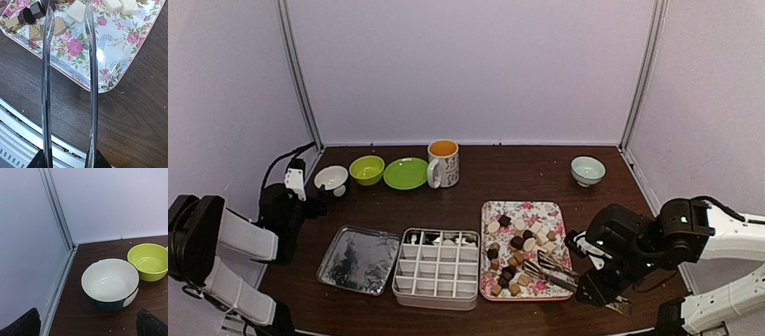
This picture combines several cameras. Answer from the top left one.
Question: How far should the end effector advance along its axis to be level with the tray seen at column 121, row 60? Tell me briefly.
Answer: 11.1 cm from the fingertips.

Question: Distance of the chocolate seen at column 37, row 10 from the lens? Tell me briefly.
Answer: 16.1 cm, roughly.

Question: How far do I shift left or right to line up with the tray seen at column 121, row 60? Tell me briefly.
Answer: Maybe 7.7 cm right.

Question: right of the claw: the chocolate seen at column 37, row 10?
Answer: no

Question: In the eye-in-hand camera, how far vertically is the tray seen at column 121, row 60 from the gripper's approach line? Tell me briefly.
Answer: Should be 5.1 cm up.

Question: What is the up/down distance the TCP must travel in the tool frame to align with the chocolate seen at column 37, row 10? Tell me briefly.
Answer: The chocolate seen at column 37, row 10 is 12.1 cm up.

